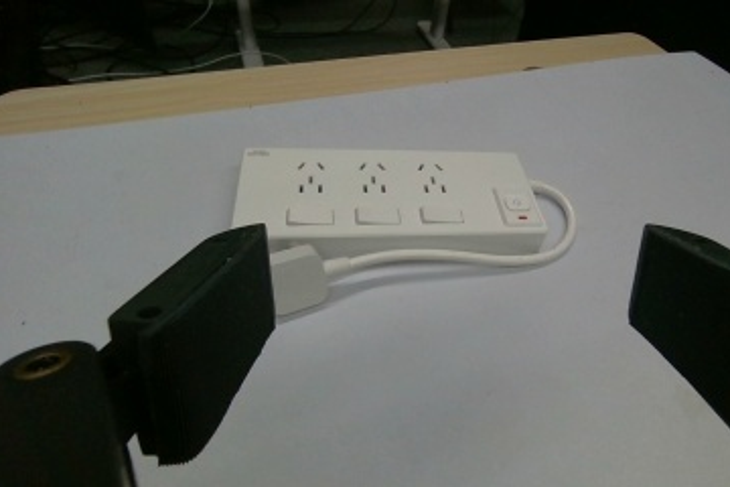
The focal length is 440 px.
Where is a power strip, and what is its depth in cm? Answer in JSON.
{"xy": [347, 201], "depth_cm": 30.0}
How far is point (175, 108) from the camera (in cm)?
40.9
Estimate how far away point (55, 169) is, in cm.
31.4
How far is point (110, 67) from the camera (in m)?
1.556
